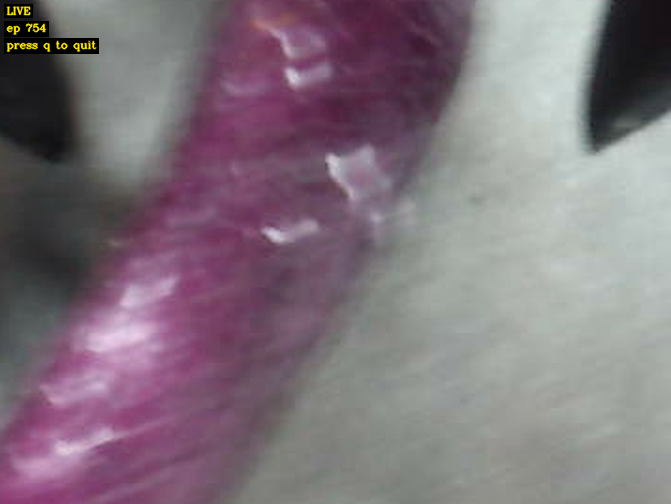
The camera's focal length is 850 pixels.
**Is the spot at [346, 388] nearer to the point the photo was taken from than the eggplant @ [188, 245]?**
no

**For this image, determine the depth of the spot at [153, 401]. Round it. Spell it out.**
eleven centimetres

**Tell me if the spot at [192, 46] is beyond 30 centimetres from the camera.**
no

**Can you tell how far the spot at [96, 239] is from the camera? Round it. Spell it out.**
fifteen centimetres

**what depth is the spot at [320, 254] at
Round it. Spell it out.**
twelve centimetres

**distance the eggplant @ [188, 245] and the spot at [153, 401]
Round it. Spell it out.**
two centimetres

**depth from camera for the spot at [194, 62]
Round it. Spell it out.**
sixteen centimetres

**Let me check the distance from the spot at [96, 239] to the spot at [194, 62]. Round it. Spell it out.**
four centimetres

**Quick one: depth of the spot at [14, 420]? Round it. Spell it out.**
eleven centimetres

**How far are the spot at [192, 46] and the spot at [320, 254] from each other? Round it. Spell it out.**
six centimetres

